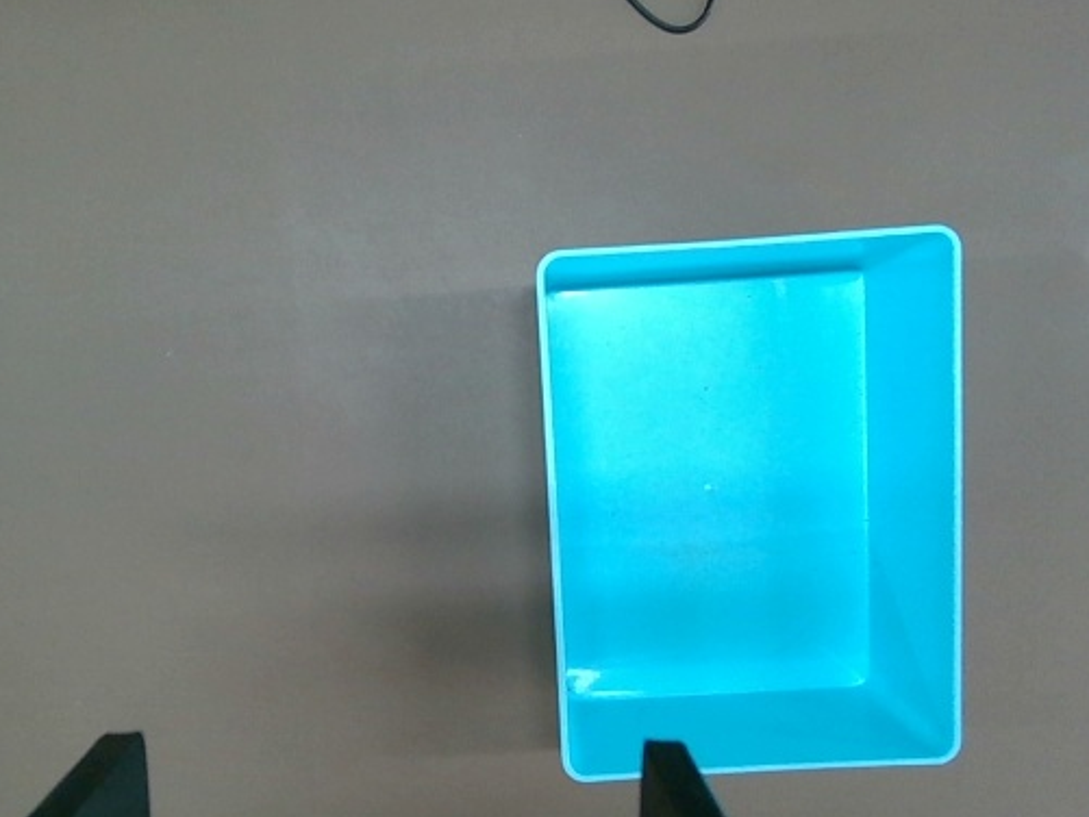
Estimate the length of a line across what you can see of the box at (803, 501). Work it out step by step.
Actual size ≈ 25.6 cm
Edge pixels: (550, 515), (962, 493)
Size in the image = √((962 − 550)² + (515 − 493)²) = 413 px
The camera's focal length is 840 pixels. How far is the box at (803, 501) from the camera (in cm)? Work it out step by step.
Distance from the camera = focal length × actual size / size in the image = 840 × 25.6 / 413 = 52.1 cm
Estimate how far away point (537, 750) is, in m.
0.62
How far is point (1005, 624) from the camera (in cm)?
59.5
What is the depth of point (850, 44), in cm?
55.9
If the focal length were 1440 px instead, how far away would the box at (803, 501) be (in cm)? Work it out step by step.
Distance from the camera = focal length × actual size / size in the image = 1440 × 25.6 / 413 = 89.3 cm
